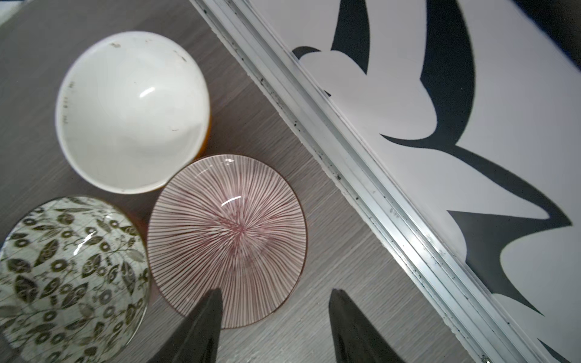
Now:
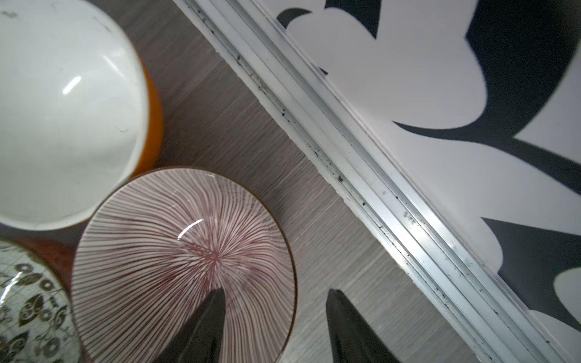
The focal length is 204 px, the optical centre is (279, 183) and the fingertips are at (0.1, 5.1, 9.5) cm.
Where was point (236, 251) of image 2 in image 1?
[258, 225]
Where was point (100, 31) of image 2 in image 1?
[176, 59]
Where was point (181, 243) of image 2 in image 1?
[215, 217]
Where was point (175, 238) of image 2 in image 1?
[211, 212]
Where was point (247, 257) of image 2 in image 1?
[266, 230]
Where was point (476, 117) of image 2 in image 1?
[432, 131]
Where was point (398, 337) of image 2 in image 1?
[381, 302]
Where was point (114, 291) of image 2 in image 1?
[170, 244]
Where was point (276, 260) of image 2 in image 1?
[292, 230]
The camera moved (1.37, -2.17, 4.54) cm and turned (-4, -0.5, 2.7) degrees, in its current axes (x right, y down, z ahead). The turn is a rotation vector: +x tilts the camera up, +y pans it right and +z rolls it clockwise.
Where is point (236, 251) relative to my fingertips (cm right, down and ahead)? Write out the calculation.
Same point in image 1: (258, 225)
Lens distortion: small
With the camera's turn undone = (258, 225) rotated by (4, 0.5, -2.7) degrees = (262, 211)
Parallax in y = 211 - 251 = -40 px
Pixels from centre = 211 - 183 = 28 px
Depth = (focal length · move down - pixels from centre · move ahead) / parallax = (204 · (-2.17) - 28 · 4.54) / (-40) = (-442.68 - 127.12) / (-40) = -569.8 / (-40) = 14.2 cm
Right of the camera ≈ -3.0 cm
Down from the camera ≈ 4.4 cm
Offset = (right, down, depth) - fingertips = (-3.0, 4.4, 14.2) - (0.1, 5.1, 9.5) = (-3.1, -0.7, 4.7) cm
If I closed now, would that point be between the fingertips? no
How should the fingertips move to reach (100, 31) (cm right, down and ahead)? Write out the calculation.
Same point in image 1: (176, 59)
Lens distortion: small
With the camera's turn undone = (176, 59) rotated by (4, 0.5, -2.7) degrees = (167, 45)
Parallax in x = 167 - 100 = 67 px
Pixels from centre = 167 - 279 = -112 px
Depth = (focal length · move right - pixels from centre · move ahead) / parallax = (204 · 1.37 - (-112) · 4.54) / 67 = (279.48 - (-508.48)) / 67 = 787.96 / 67 = 11.8 cm
Right of the camera ≈ -10.4 cm
Down from the camera ≈ -8.3 cm
Offset = (right, down, depth) - fingertips = (-10.4, -8.3, 11.8) - (0.1, 5.1, 9.5) = (-10.5, -13.4, 2.3) cm
If I closed now, would that point be between the fingertips? no
